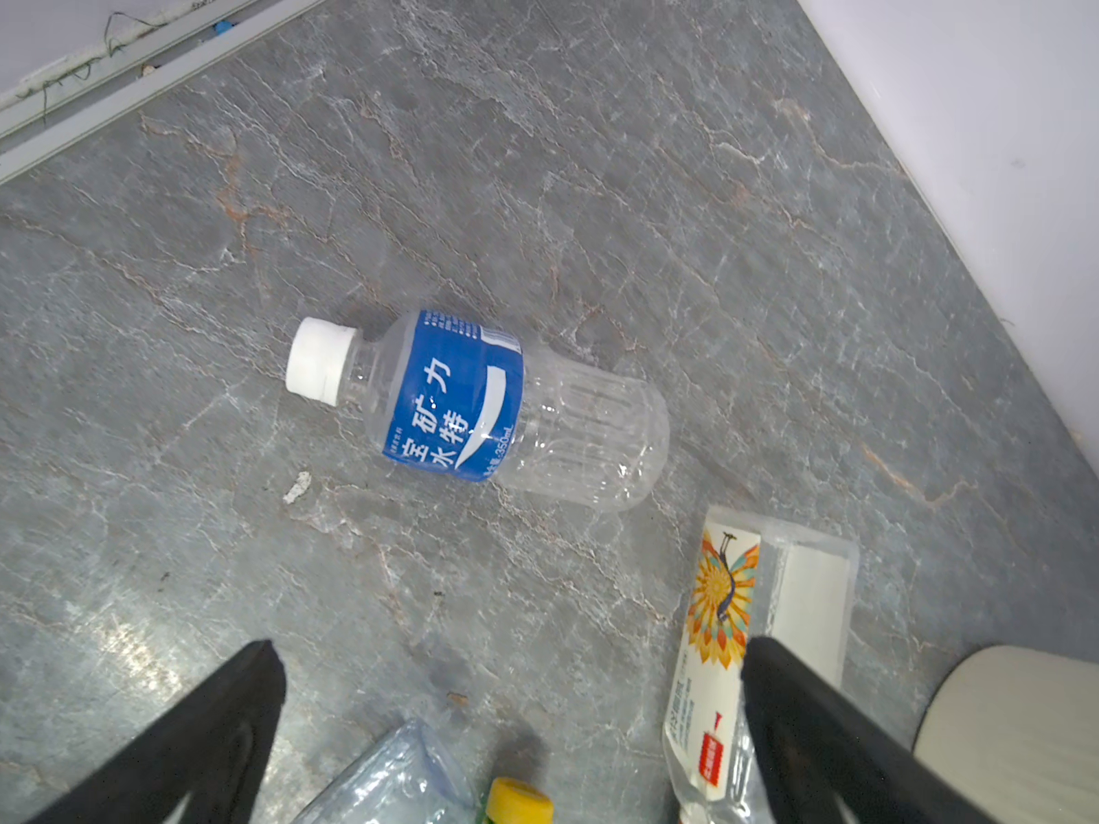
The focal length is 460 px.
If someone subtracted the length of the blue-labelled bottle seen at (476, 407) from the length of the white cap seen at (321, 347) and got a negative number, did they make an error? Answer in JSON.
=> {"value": "no"}
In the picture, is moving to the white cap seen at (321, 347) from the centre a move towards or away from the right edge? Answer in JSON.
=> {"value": "away from"}
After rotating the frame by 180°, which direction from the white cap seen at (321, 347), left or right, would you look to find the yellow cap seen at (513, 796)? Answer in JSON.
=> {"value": "left"}
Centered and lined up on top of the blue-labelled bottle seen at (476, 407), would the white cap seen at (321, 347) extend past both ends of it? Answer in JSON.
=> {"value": "no"}
